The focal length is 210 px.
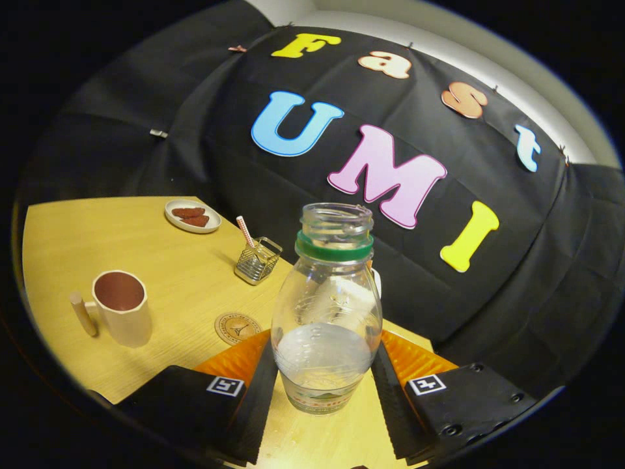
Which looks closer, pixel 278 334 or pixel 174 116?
pixel 278 334

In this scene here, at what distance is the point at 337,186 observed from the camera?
71.0cm

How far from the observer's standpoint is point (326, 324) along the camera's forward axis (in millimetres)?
87

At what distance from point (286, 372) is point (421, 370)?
70 millimetres

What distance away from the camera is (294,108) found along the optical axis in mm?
704

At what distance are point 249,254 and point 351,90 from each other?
79.2 centimetres

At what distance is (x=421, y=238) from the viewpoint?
67.9cm

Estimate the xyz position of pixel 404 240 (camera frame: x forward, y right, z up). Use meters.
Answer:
(0.691, 0.318, -0.020)

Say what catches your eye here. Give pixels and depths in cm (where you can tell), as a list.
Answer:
- straw [245, 230]
- coaster [237, 327]: 32.9 cm
- cup [122, 307]
- open bottle [327, 312]: 8.7 cm
- small plate [193, 215]: 67.7 cm

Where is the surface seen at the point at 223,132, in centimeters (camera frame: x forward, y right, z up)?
(78.2, -39.6, 51.5)

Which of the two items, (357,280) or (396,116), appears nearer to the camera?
(357,280)

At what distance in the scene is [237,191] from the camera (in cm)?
80.1

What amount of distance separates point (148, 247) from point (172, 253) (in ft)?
0.231

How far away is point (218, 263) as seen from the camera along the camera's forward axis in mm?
532

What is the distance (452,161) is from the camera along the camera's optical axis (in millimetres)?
623

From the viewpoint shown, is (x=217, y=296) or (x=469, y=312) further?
(x=469, y=312)

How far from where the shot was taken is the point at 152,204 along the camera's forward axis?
65.0 cm

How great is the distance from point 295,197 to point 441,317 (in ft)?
2.640
